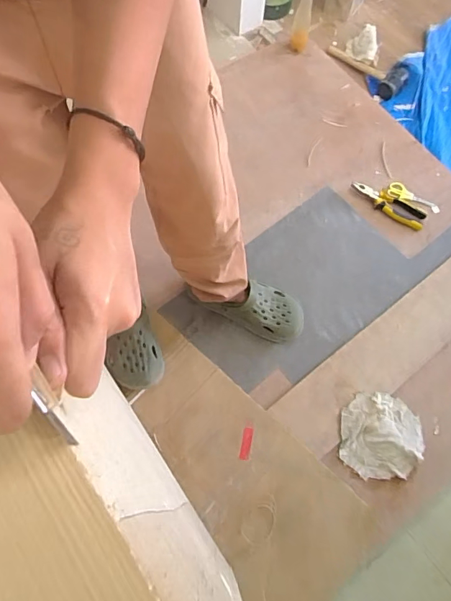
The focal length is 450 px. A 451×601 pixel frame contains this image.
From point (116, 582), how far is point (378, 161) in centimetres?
129.1

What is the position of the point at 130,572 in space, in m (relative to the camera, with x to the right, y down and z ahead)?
(-0.035, 0.100, 0.169)

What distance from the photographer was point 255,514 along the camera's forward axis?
879 millimetres

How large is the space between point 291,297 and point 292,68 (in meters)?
0.787

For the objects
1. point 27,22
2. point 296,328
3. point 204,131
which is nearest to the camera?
point 27,22

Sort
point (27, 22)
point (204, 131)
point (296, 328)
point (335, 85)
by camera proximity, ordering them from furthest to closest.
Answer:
point (335, 85) → point (296, 328) → point (204, 131) → point (27, 22)

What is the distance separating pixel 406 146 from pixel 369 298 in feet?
1.703

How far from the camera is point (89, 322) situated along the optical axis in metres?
0.221

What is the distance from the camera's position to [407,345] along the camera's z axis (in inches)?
40.48

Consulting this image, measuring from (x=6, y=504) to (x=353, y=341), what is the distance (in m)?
0.935

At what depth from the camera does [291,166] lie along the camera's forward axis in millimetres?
1241

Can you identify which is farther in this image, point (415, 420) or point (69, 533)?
point (415, 420)

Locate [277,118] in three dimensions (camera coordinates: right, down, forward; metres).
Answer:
(0.153, -0.531, 1.303)

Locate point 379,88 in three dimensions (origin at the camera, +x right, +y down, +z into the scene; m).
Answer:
(0.507, -0.696, 1.465)

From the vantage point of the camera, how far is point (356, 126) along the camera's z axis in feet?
4.325

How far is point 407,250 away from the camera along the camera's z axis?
1145 mm

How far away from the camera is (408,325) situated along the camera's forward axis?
41.19 inches

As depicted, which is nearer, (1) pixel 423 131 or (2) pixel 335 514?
(2) pixel 335 514

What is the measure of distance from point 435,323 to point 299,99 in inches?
30.05

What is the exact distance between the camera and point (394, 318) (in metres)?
1.049

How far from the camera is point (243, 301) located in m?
0.994

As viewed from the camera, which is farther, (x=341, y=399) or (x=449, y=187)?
(x=449, y=187)

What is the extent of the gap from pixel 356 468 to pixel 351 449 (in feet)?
0.123
